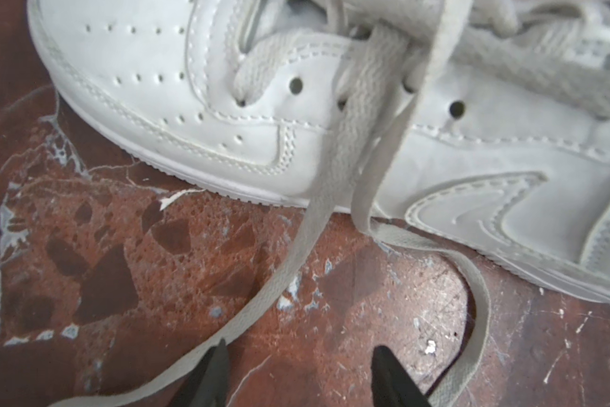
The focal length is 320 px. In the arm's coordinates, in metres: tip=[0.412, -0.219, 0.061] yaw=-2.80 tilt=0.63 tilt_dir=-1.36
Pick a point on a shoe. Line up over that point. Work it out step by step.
Shoe: pixel (542, 127)
Spot straight below the gripper: (286, 321)
Gap right in the picture ≈ 0.048 m
Gap up in the picture ≈ 0.056 m
Picture right, in the arm's axes = (cos(yaw), sin(yaw)) = (cos(-2.80), sin(-2.80)) = (-0.942, -0.335)
Picture up, in the arm's axes = (-sin(yaw), cos(yaw)) = (0.335, -0.942)
Move = gap right · picture right + gap up · picture up = 0.048 · (-0.942, -0.335) + 0.056 · (0.335, -0.942) = (-0.026, -0.069) m
Goal = tip + move = (0.412, -0.219) + (-0.026, -0.069) = (0.386, -0.288) m
Distance to move = √((-0.026)² + (-0.069)²) = 0.074 m
Lined up before moving (within 0.02 m)? 0.074 ≥ 0.02, so no
